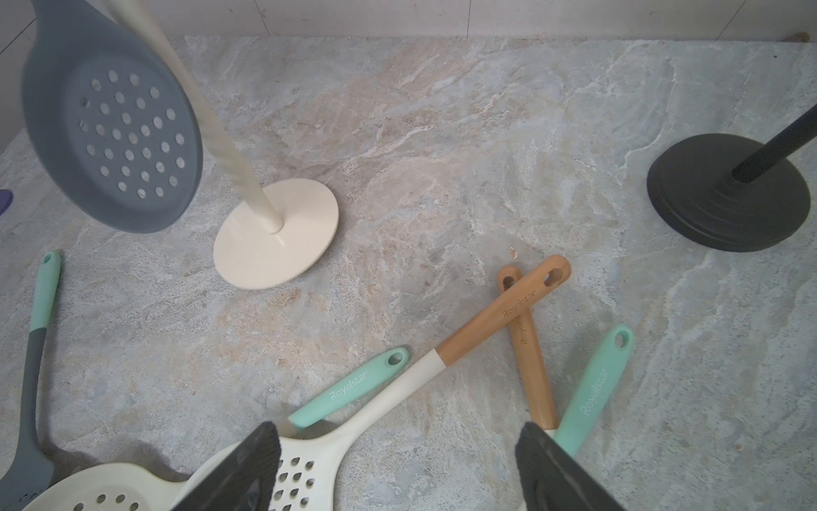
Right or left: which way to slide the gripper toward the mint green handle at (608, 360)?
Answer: Right
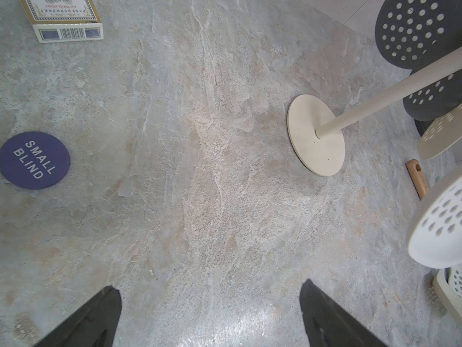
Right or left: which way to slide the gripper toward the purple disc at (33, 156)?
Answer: Left
